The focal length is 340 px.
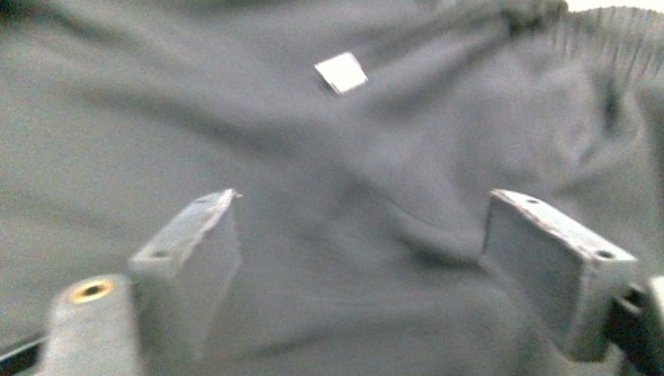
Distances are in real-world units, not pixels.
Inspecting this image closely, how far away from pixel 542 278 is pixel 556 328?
1.0cm

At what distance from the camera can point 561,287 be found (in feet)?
0.23

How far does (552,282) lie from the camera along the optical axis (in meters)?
0.07

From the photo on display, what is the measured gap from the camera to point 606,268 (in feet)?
0.20

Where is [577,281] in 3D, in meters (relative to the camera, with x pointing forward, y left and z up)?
(0.065, -0.048, -0.018)

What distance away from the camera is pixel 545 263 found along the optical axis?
0.241 ft

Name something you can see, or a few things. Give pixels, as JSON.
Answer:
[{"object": "small white label", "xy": [342, 72]}]

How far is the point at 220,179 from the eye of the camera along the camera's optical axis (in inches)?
7.92

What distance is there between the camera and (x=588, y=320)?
2.57 inches

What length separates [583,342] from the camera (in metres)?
0.07

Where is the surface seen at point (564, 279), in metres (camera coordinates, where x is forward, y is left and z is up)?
(0.068, -0.047, -0.019)

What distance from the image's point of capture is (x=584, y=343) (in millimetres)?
67
